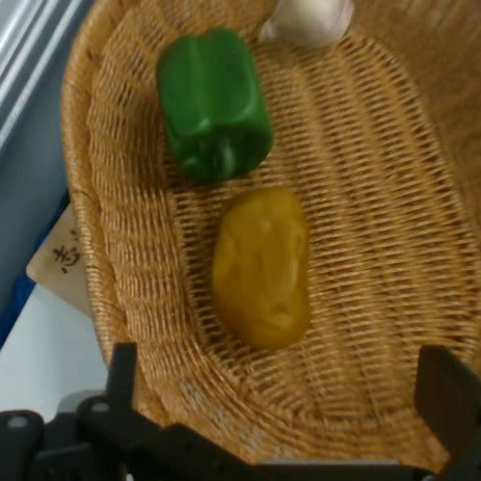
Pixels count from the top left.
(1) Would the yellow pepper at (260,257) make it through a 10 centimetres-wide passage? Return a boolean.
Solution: True
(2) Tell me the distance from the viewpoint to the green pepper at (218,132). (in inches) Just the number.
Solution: 14.7
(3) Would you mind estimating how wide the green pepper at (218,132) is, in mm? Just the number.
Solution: 60
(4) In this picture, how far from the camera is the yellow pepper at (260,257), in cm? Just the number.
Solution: 35.2
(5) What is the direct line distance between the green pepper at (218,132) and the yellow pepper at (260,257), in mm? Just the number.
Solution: 79
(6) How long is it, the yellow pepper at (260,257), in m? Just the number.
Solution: 0.091
